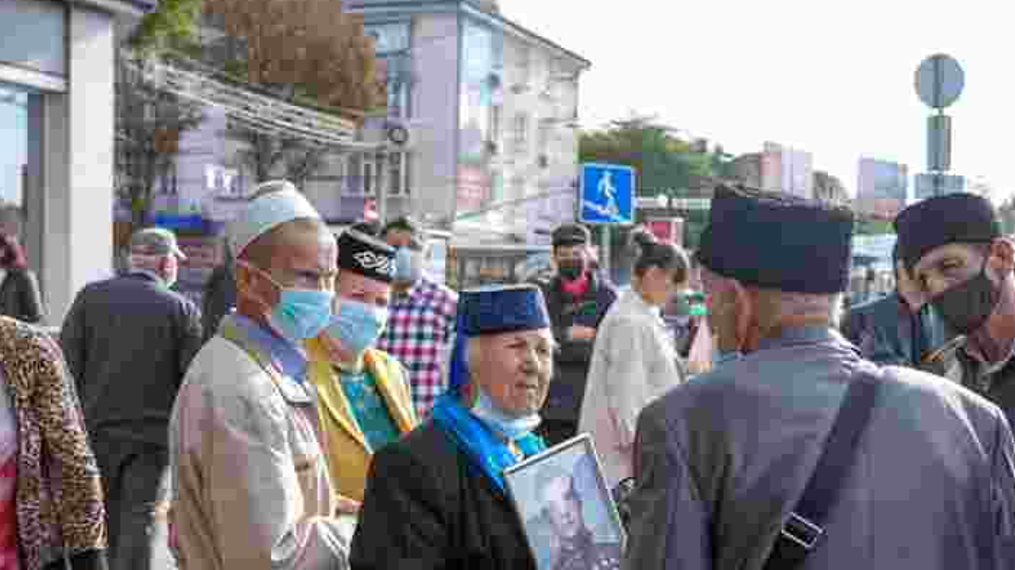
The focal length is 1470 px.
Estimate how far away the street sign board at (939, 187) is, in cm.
1013.7
